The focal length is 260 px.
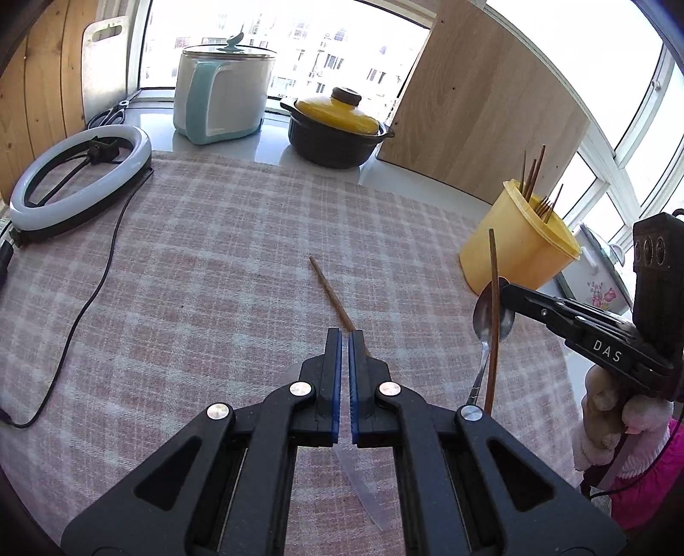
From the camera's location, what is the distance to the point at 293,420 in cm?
6.7

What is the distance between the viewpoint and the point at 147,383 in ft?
0.465

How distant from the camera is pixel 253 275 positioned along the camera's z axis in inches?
9.26

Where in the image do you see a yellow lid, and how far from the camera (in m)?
[331,110], 0.344 m

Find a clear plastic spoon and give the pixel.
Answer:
[364, 491]

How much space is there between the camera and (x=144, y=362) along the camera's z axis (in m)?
0.150

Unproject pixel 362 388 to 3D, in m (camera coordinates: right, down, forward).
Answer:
(0.006, 0.038, 0.079)

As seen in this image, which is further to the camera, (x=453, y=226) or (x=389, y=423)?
(x=453, y=226)

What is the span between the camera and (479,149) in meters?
0.492

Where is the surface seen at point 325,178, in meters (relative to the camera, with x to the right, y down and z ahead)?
(-0.026, -0.136, 0.377)

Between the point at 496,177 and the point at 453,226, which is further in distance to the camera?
the point at 496,177

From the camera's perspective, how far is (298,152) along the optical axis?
1.297 feet

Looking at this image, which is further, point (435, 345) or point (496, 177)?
point (496, 177)

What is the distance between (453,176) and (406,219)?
263 millimetres

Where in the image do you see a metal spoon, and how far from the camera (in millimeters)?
[483, 314], 181 millimeters

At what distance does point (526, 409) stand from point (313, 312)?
29.1cm

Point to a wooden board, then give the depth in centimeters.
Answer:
[483,99], 40.6 centimeters

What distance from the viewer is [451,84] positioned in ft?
1.270

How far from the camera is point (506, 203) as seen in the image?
0.275 meters

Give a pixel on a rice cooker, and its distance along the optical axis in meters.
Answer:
(222, 94), 0.283 meters

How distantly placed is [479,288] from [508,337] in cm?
8.4

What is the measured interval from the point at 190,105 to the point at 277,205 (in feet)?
0.637

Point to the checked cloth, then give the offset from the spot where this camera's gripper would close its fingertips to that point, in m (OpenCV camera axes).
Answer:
(213, 256), offset (-0.123, -0.048, 0.100)
